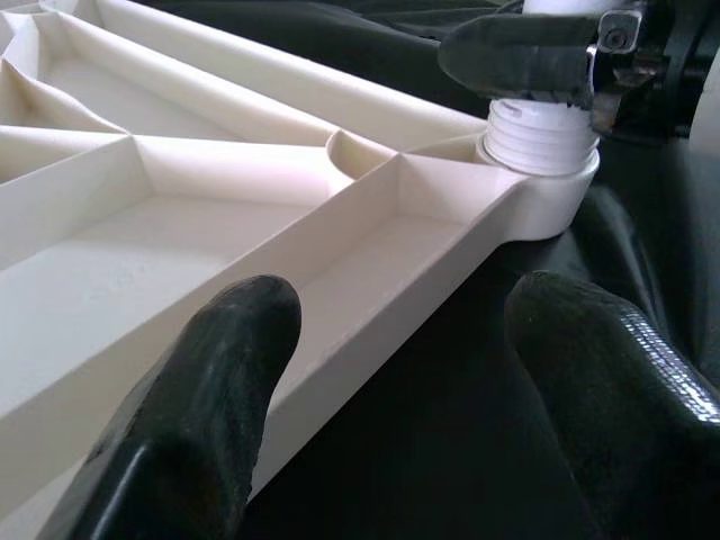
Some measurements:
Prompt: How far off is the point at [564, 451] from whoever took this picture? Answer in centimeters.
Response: 7.5

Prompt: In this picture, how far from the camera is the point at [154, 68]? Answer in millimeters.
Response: 252

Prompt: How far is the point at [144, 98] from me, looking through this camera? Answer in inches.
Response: 10.3

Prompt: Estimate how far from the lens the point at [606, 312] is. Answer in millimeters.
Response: 72

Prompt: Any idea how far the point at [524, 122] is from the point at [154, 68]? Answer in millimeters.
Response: 203

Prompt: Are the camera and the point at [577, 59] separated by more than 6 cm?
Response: yes

